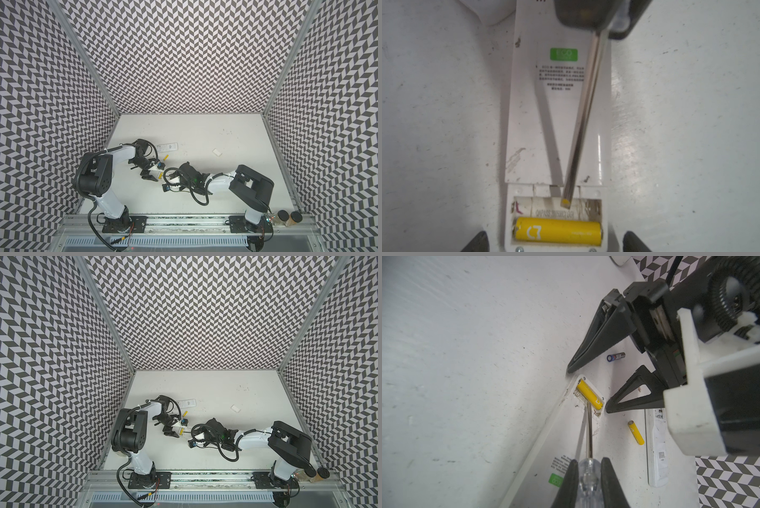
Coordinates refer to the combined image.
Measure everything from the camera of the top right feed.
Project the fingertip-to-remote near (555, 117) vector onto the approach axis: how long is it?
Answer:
approx. 1.1 inches
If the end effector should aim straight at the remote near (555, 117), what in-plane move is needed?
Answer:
0.1 inches to the right, 2.1 inches up
